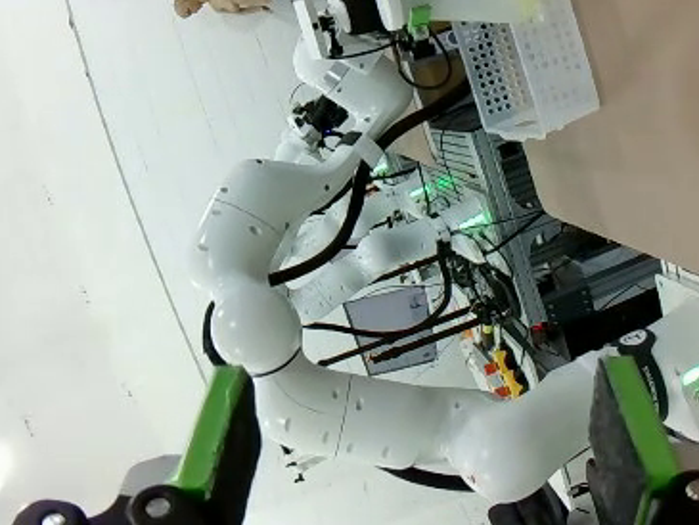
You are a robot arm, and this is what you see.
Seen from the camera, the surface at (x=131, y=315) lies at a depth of 14.8 feet.
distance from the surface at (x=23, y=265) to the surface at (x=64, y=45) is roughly 4.8 feet
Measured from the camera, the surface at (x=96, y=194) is 14.2 feet away.
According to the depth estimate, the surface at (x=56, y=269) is 14.3 feet from the camera.
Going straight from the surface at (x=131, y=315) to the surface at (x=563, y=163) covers 13.4 feet.
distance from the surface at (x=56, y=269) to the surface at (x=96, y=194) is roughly 1.9 feet
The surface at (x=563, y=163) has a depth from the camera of 2.8 feet.
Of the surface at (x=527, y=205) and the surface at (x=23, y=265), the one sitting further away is the surface at (x=23, y=265).
